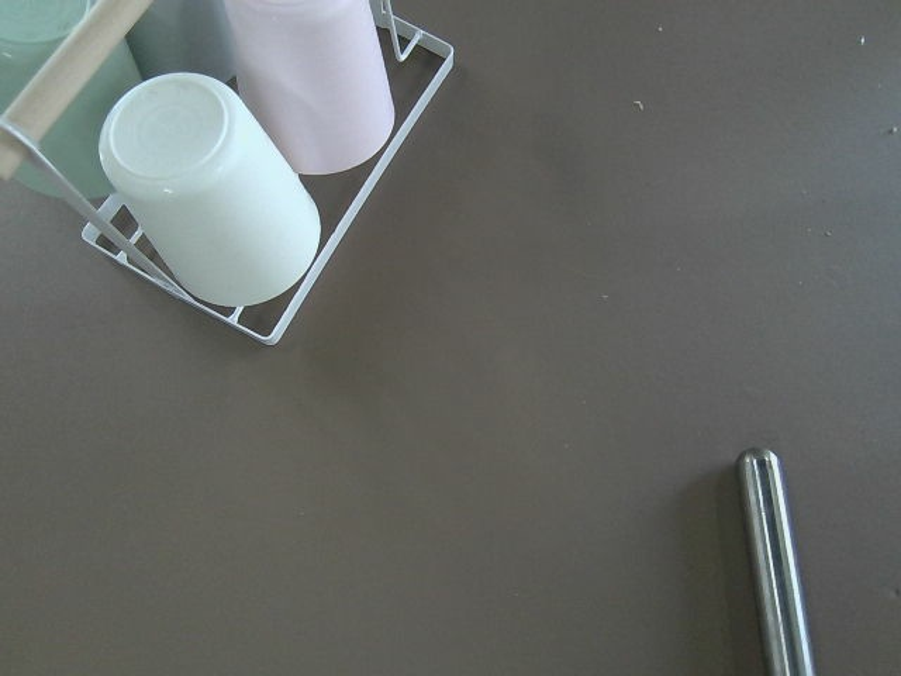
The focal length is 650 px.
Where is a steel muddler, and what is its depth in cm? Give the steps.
Location: (775, 565)
Opposite edges: (752, 567), (798, 560)
Size in pixels = √((798 − 752)² + (567 − 560)²) = 47 px
True size ≈ 2.4 cm
Distance from the camera = focal length × true size / size in pixels = 650 × 2.4 / 47 = 33.2 cm
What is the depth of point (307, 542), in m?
0.368
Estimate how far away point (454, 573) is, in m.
0.367
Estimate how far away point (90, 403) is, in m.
0.382
